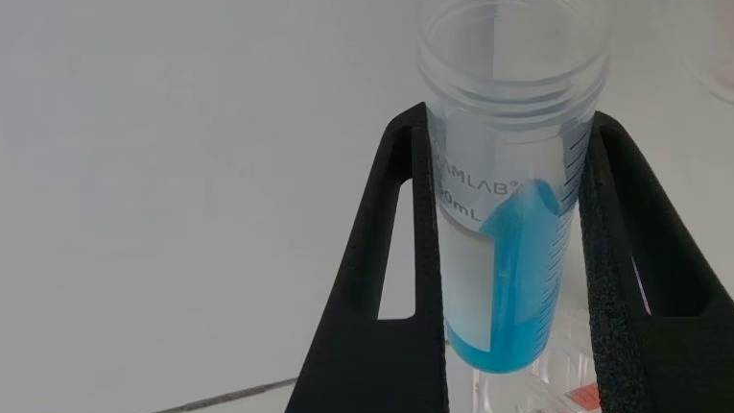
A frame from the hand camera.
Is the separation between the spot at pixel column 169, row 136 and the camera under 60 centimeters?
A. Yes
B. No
A
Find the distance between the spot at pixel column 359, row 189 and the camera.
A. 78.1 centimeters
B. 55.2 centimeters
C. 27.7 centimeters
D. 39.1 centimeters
D
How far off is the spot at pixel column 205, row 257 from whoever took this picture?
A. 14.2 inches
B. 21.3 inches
A
